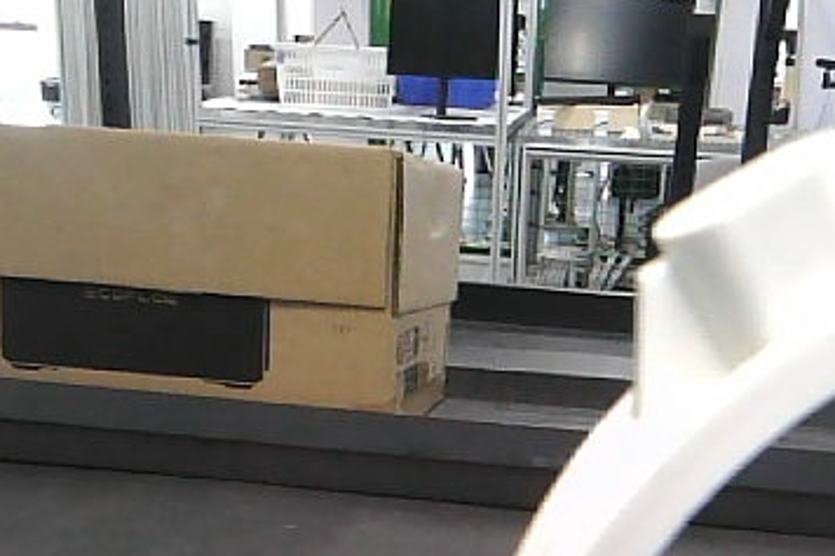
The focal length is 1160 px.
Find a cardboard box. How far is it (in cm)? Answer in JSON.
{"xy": [254, 270], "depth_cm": 95.4}
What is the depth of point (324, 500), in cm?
96.4
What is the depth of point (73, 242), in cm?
96.8
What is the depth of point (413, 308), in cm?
99.8
